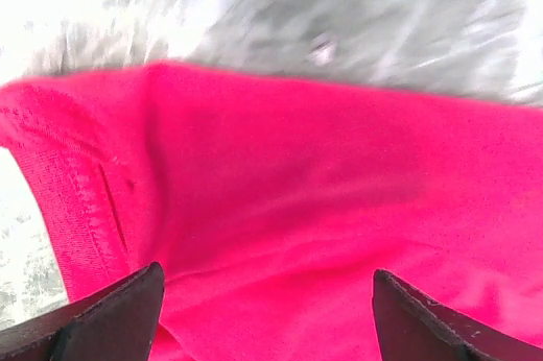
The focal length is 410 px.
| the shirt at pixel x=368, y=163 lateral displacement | 4.3 centimeters to the right. |
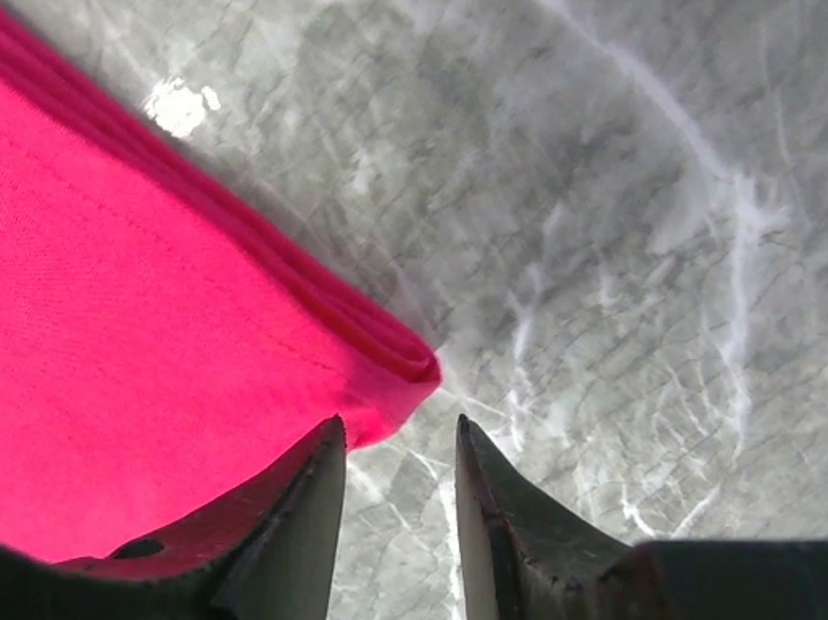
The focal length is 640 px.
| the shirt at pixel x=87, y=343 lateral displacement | 7.7 centimeters to the left. |
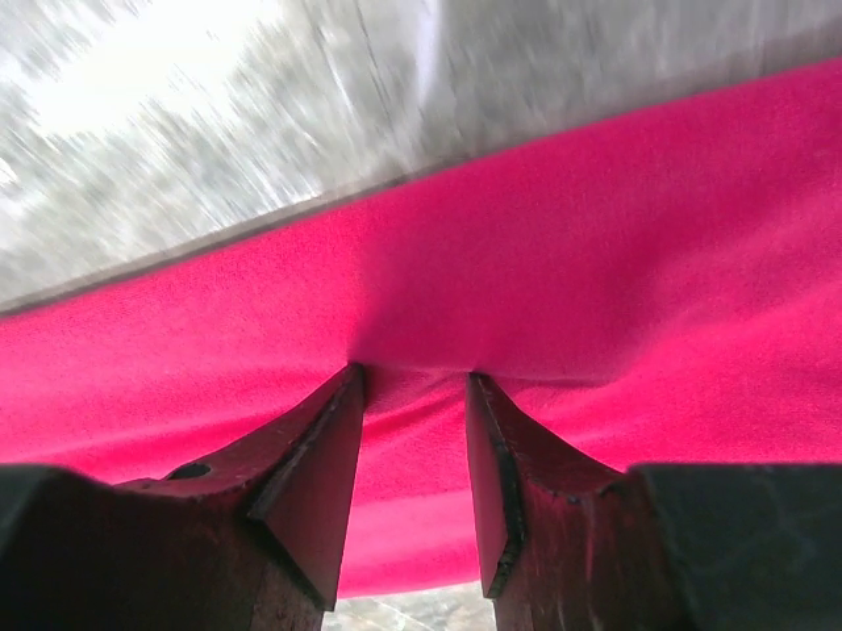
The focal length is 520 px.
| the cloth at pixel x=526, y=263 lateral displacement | 2.8 centimeters to the right. |
